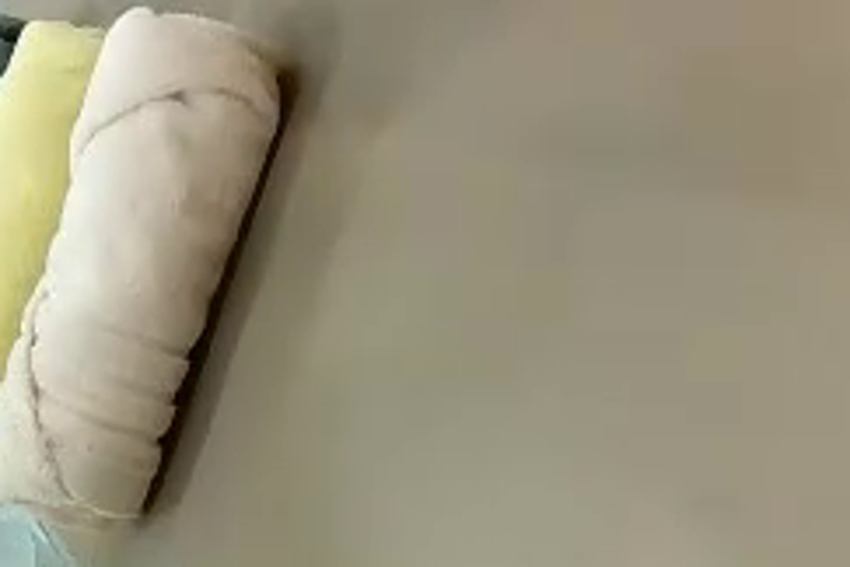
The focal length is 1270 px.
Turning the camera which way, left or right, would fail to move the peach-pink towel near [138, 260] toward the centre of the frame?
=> right
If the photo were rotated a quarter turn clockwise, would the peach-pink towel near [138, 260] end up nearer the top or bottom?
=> top
